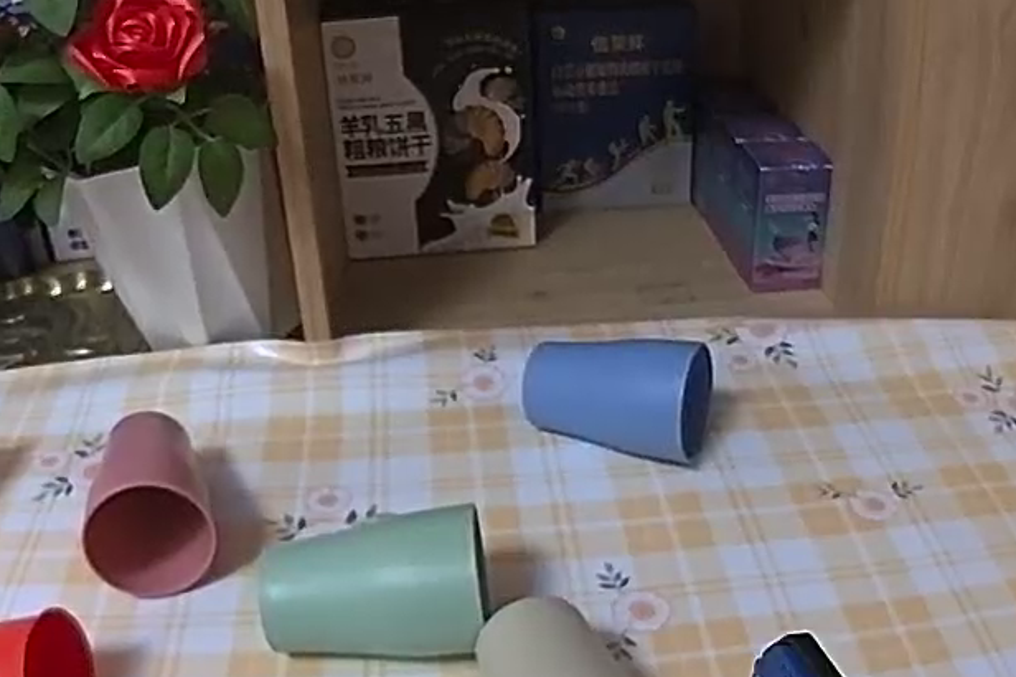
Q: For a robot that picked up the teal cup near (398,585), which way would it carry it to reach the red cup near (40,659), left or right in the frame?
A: left
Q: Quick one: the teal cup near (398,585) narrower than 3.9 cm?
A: no
